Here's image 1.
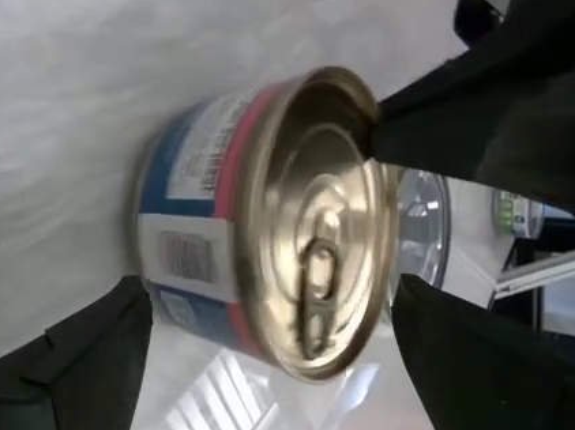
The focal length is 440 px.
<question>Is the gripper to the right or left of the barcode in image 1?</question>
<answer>right</answer>
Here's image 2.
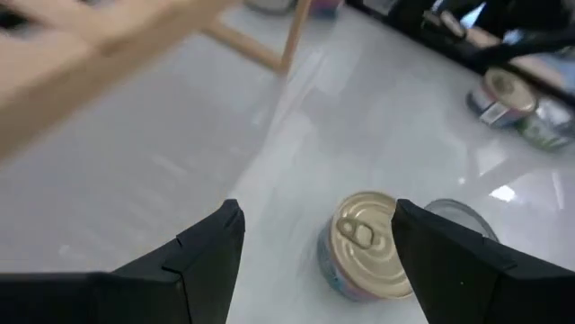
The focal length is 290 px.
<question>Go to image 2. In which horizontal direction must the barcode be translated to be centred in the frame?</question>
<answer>left</answer>
